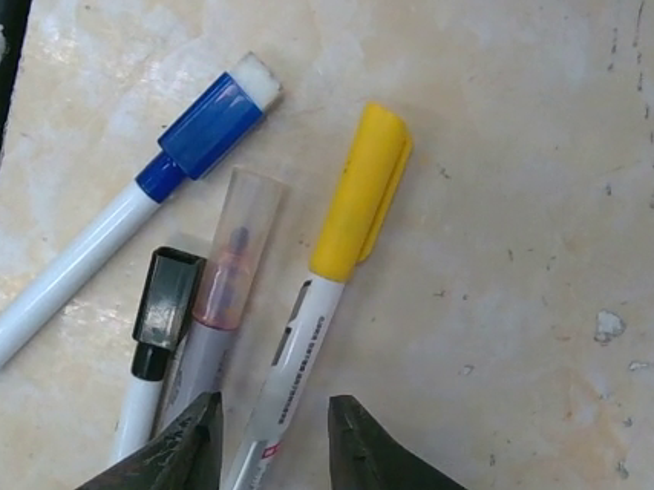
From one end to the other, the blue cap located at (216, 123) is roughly 33 millimetres.
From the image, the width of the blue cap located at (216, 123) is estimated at 13 millimetres.
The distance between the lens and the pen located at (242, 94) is 135 millimetres.
